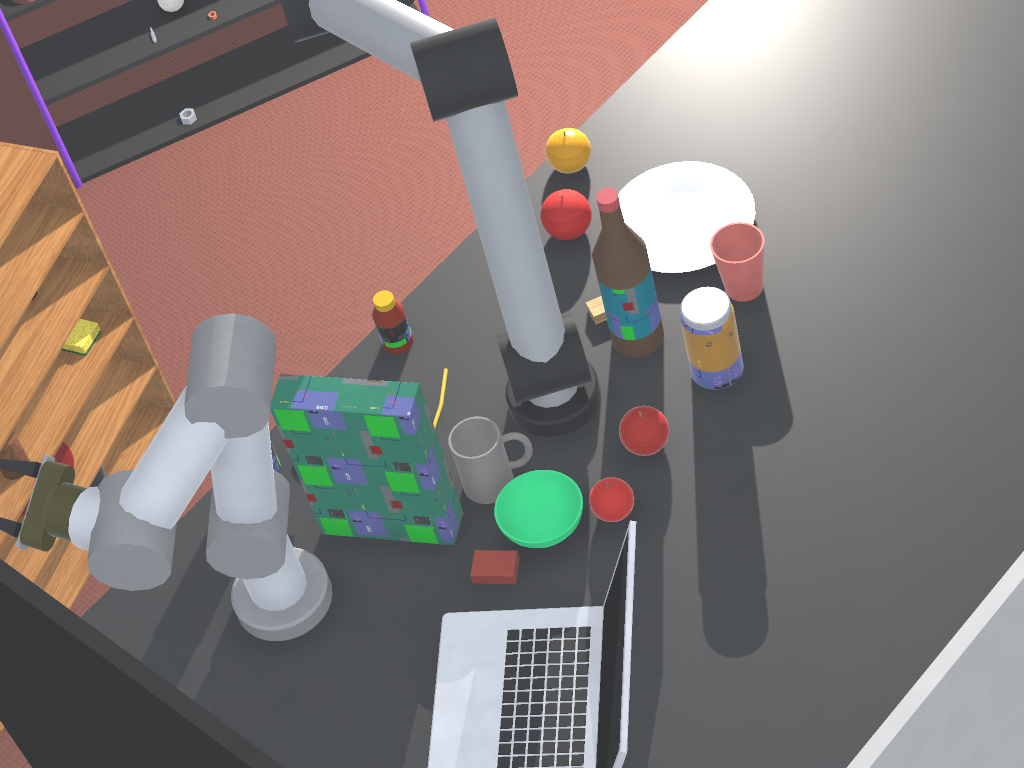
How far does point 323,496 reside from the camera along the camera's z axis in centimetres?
325.9

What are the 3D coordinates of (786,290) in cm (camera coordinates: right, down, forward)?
(39.6, -13.5, 346.0)

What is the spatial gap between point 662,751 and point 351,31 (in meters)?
1.010

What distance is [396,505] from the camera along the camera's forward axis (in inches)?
127.44

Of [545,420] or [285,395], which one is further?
[545,420]

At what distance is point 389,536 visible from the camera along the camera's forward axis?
130.10 inches

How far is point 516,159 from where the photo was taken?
3055 millimetres

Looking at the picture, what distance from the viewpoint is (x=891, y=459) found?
3244mm

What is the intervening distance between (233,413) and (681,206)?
982 mm

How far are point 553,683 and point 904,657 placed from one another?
45.0 centimetres

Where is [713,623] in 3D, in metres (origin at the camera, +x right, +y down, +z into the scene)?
(0.263, 0.313, 3.134)

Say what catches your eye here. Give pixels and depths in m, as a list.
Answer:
- bottle (626, 282): 3.307 m
- cup (739, 259): 3.472 m

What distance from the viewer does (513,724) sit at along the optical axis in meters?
3.080

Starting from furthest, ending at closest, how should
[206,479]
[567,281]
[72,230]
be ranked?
1. [206,479]
2. [72,230]
3. [567,281]

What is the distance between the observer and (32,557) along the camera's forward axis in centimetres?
440.6

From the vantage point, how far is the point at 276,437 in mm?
3462

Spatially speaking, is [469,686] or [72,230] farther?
[72,230]

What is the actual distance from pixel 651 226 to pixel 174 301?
1.649 meters
